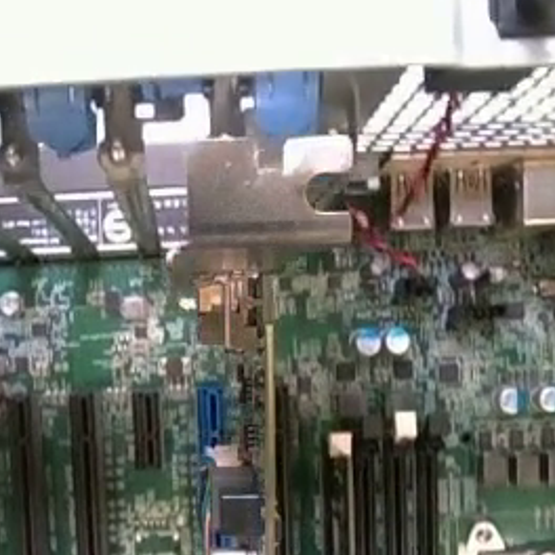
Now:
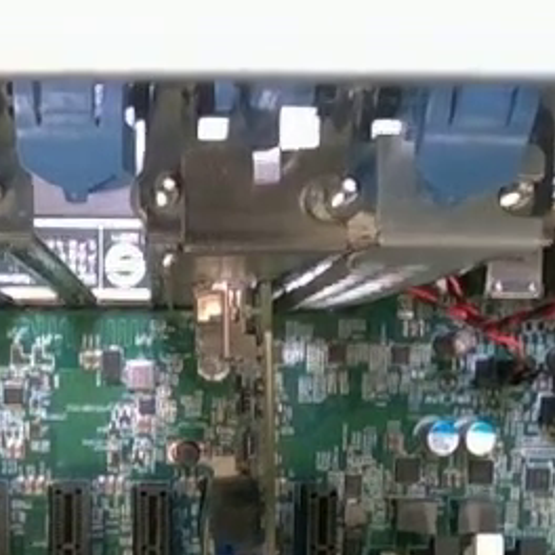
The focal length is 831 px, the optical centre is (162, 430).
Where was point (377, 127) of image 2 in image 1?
[242, 103]
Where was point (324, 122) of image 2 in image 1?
[211, 103]
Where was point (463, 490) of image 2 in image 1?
[390, 385]
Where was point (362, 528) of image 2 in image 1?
[313, 419]
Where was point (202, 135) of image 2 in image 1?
[138, 115]
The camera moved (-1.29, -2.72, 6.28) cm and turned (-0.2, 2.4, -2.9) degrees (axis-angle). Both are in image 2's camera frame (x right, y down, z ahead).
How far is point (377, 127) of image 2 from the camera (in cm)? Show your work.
Match in image 1: (242, 103)
Lens distortion: small
Without the rotation = (242, 103) rotated by (0.2, -2.4, 2.9) degrees = (224, 104)
Parallax in x = 224 - 377 = -153 px
Pixels from centre = 224 - 162 = 62 px
Depth = (focal length · move right - pixels from centre · move ahead) / parallax = (831 · (-1.29) - 62 · 6.28) / (-153) = (-1071.99 - 389.36) / (-153) = -1461.35 / (-153) = 9.6 cm
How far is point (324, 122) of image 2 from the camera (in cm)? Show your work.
Match in image 1: (211, 103)
Lens distortion: small
Without the rotation = (211, 103) rotated by (0.2, -2.4, 2.9) degrees = (193, 102)
Parallax in x = 193 - 324 = -131 px
Pixels from centre = 193 - 162 = 31 px
Depth = (focal length · move right - pixels from centre · move ahead) / parallax = (831 · (-1.29) - 31 · 6.28) / (-131) = (-1071.99 - 194.68) / (-131) = -1266.67 / (-131) = 9.7 cm
